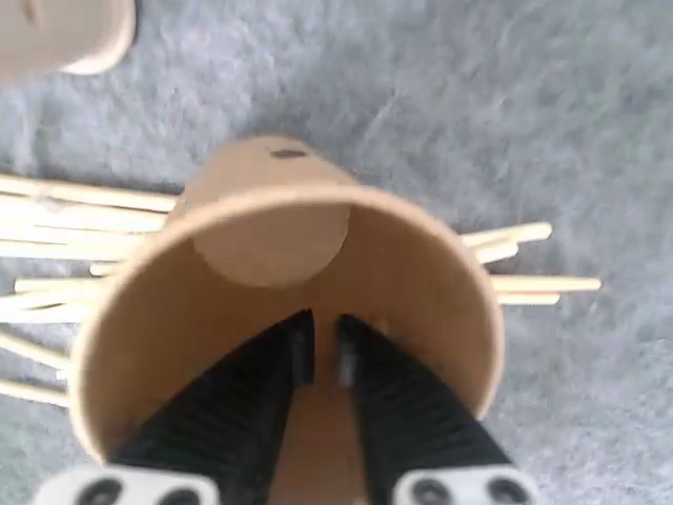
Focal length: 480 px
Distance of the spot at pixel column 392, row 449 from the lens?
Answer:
3.3in
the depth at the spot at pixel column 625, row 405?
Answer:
8.5in
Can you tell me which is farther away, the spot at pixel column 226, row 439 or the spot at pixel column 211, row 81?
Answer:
The spot at pixel column 211, row 81
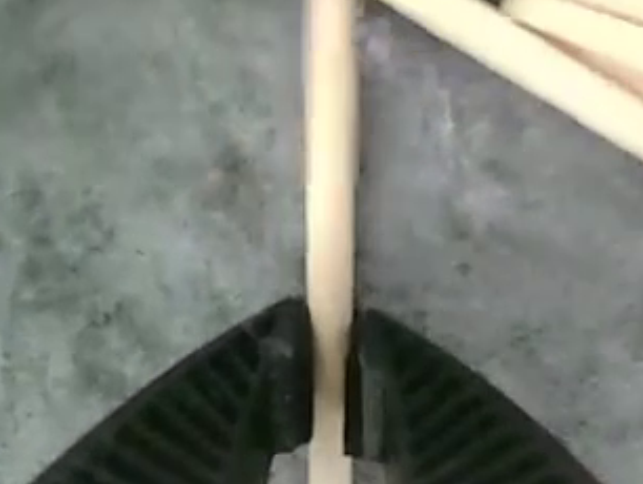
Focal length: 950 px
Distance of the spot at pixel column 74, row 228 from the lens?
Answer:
5.0in
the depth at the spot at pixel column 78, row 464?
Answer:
3.9in
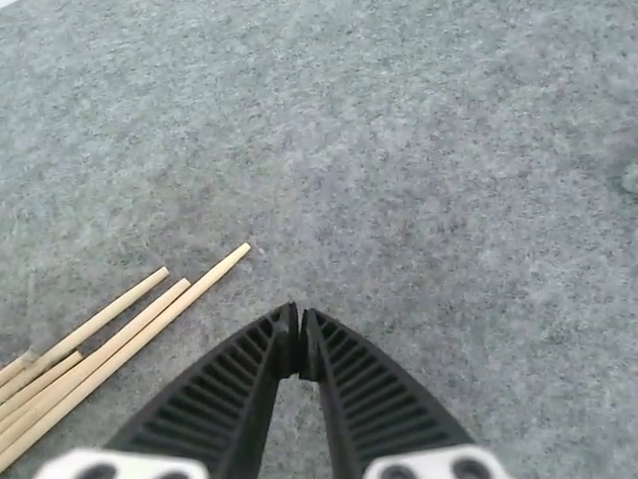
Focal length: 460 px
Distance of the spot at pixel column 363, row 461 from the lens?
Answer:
3.1in
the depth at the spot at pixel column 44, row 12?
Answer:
12.1in
